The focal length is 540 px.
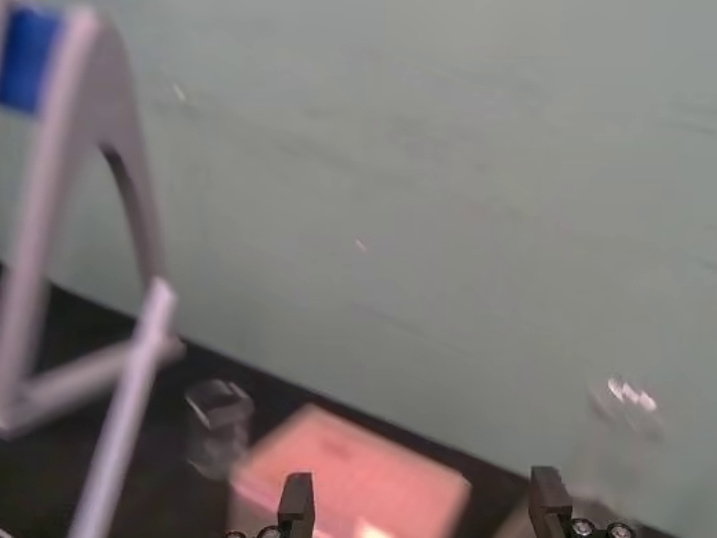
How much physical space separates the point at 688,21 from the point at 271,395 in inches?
20.81

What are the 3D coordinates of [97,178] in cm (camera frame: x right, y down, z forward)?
(-41.5, -14.4, 89.2)

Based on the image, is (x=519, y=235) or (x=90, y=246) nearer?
(x=519, y=235)

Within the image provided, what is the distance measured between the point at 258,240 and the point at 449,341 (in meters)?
0.311

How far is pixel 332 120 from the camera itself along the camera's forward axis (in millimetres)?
701

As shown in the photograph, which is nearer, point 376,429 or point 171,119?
point 376,429

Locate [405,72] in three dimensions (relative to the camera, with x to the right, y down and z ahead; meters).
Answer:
(0.056, -0.231, 0.646)

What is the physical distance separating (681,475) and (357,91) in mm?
608

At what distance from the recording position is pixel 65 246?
96.5 centimetres

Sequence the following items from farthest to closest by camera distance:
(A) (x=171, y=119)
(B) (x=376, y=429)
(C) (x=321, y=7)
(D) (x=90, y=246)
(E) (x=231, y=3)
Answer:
(D) (x=90, y=246)
(A) (x=171, y=119)
(E) (x=231, y=3)
(C) (x=321, y=7)
(B) (x=376, y=429)

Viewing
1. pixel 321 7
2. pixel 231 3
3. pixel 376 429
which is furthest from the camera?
pixel 231 3

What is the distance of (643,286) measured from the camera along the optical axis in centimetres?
58.3

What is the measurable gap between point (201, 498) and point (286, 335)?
0.469 metres

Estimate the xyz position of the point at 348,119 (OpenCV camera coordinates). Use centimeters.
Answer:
(-1.1, -18.8, 69.1)

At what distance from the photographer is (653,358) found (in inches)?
23.44

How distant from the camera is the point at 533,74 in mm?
585

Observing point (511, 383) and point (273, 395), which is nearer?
point (273, 395)

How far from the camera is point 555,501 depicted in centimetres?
15.4

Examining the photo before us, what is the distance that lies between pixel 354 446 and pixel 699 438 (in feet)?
1.570

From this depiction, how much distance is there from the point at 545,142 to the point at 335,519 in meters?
0.471

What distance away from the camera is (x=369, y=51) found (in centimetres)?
65.9

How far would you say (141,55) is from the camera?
2.647 ft

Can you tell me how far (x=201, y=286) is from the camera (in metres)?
0.866
